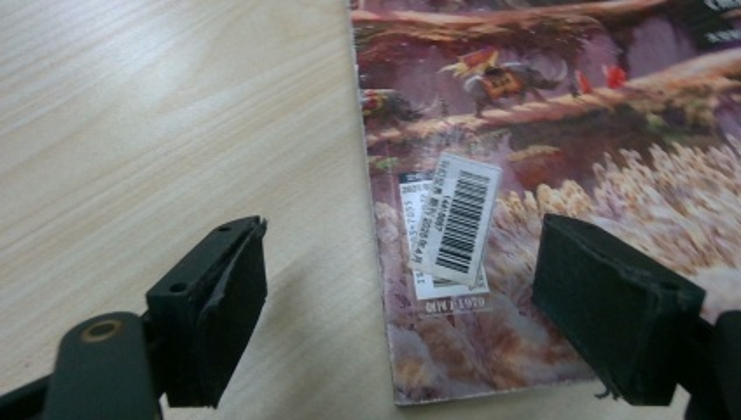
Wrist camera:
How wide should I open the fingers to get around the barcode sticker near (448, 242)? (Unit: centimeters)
About 2.0 centimetres.
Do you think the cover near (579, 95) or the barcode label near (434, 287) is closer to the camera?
The barcode label is in front.
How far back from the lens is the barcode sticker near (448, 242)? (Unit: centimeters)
Approximately 11.5 centimetres.
